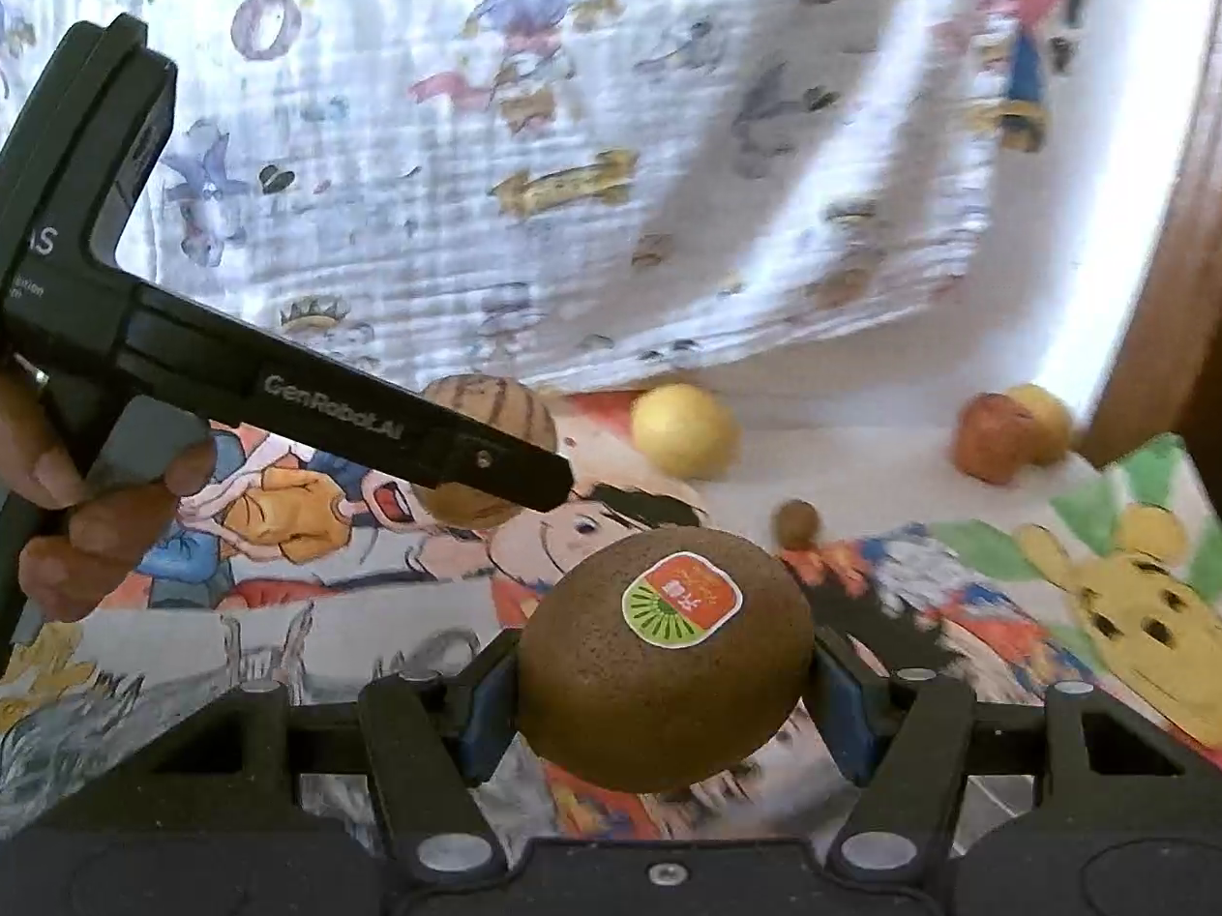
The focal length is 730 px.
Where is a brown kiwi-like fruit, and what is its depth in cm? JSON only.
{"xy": [651, 713], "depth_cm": 10.8}
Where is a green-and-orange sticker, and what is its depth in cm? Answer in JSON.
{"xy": [684, 599], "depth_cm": 11.7}
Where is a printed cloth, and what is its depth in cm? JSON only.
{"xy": [576, 97], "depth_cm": 31.2}
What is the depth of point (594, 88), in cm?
31.2
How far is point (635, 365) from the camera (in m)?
0.419
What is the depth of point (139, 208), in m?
0.269
